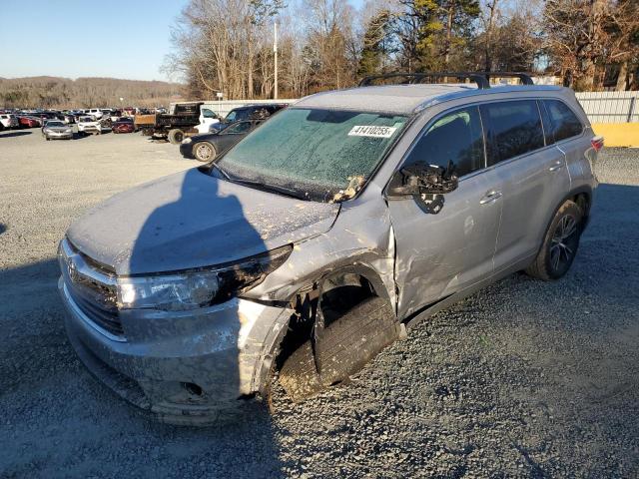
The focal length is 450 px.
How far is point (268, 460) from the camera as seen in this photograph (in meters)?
2.33

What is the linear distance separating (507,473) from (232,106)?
34522mm

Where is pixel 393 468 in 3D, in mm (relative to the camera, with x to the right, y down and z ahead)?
(373, 1150, 2273)

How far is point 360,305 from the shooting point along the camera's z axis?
2.66 meters

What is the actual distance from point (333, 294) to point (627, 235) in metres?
4.92

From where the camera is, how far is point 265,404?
270 centimetres

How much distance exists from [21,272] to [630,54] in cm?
3157

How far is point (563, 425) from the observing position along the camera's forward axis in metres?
2.56

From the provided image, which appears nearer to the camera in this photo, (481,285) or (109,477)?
(109,477)

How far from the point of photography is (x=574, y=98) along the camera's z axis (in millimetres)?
4441

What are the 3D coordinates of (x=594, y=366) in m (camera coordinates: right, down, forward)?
(1.89, 0.88, 3.12)

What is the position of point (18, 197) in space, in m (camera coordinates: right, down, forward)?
(-6.18, -0.87, 9.30)

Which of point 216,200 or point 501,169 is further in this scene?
point 501,169

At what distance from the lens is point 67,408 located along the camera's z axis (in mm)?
2684

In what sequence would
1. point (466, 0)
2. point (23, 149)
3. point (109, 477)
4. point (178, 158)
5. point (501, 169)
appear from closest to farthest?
point (109, 477)
point (501, 169)
point (178, 158)
point (23, 149)
point (466, 0)

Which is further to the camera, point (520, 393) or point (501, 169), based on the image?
point (501, 169)

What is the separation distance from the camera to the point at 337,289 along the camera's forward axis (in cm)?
276

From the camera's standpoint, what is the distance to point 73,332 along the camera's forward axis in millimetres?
2729

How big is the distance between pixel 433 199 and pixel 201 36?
59470 mm

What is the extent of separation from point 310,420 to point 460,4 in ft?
161

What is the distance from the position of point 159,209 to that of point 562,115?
368cm

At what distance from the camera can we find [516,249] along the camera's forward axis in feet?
12.3

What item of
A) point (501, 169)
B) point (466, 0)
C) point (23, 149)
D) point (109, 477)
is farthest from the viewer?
point (466, 0)
